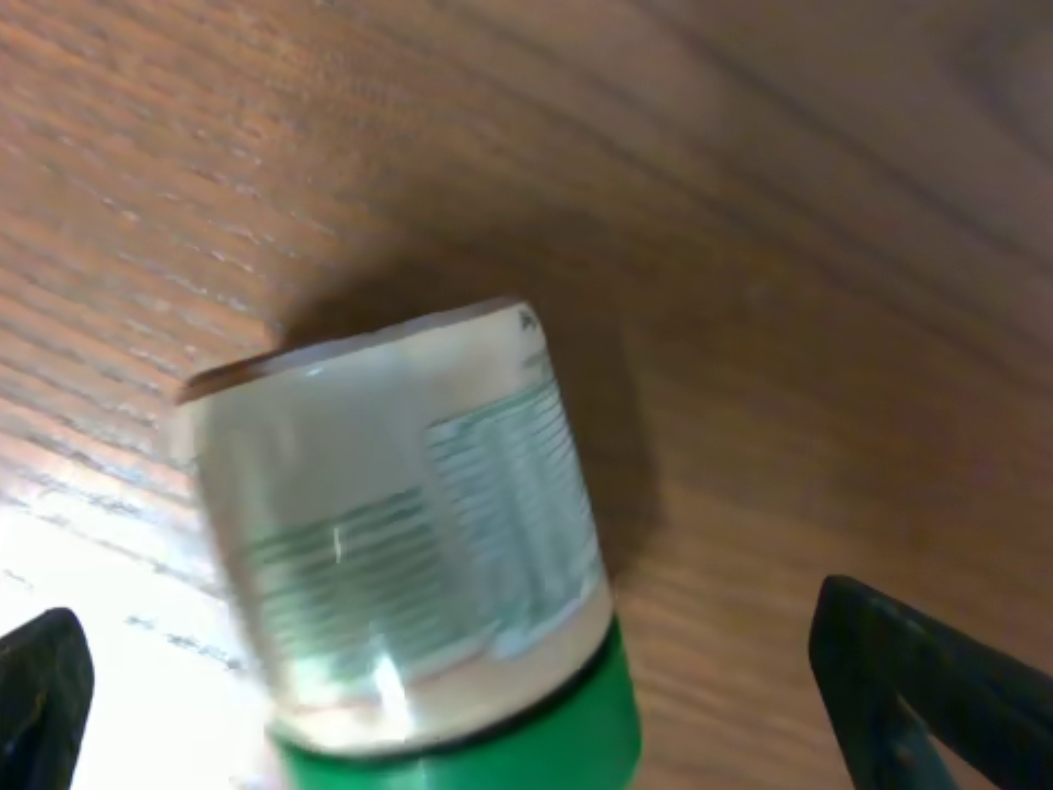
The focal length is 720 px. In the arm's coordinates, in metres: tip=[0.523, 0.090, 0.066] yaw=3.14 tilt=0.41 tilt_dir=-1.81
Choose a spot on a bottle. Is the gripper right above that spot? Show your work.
Bottle: at (407, 553)
Going straight down, the gripper lands at: (426, 632)
Error right in the image ≈ -0.002 m
Error up in the image ≈ 0.012 m
Image right, in the arm's axes = (cos(yaw), sin(yaw)) = (cos(3.14), sin(3.14)) = (-1.000, 0.002)
Image up, in the arm's axes = (-sin(yaw), cos(yaw)) = (-0.002, -1.000)
Move = error right × image right + error up × image up = -0.002 × (-1.000, 0.002) + 0.012 × (-0.002, -1.000) = (0.002, -0.012) m
New position = tip + move = (0.523, 0.090) + (0.002, -0.012) = (0.525, 0.078) m
Distance to move = √(0.002² + (-0.012)²) = 0.012 m
Lined up (within 0.02 m)? 0.012 < 0.02, so yes
